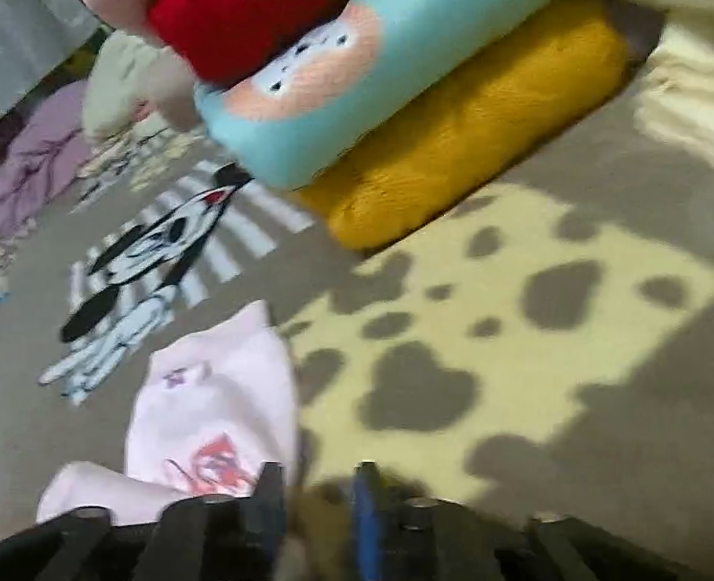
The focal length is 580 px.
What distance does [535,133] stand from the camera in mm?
233

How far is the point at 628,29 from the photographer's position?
224 mm

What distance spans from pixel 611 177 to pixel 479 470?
0.120m

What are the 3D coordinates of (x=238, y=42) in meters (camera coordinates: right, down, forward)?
(-0.044, -0.096, 0.207)

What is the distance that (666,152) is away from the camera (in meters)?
0.188

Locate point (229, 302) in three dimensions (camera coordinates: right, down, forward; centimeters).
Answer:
(-6.3, 0.6, 28.3)

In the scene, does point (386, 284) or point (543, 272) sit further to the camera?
point (386, 284)

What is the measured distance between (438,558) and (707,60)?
194 millimetres

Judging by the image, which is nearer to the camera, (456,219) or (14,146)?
(456,219)

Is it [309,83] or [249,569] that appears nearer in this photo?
[249,569]

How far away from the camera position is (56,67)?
137.8cm

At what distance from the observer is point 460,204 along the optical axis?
0.235 metres

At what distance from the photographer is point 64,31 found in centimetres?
134.7

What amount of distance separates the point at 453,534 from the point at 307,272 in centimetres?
19.0

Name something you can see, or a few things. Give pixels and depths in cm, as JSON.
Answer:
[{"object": "pale pink printed garment", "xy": [216, 413], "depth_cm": 19.4}]

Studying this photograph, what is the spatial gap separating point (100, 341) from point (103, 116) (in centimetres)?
81.4

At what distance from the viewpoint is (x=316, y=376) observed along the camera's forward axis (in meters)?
0.201

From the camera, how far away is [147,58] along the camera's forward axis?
2.779 ft
